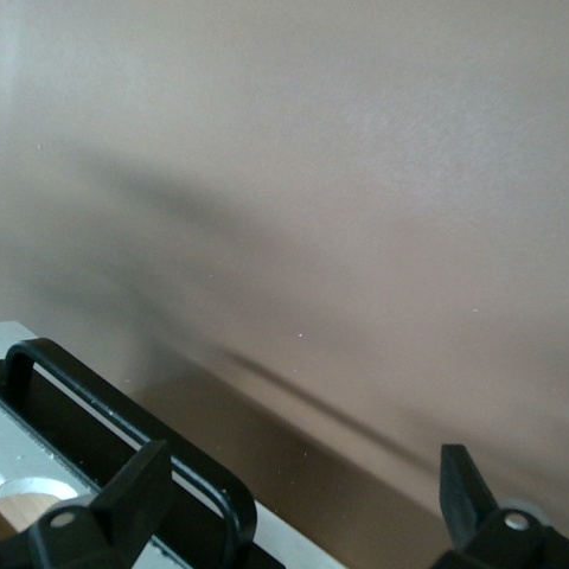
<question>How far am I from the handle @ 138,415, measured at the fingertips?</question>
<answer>Approximately 9.1cm</answer>
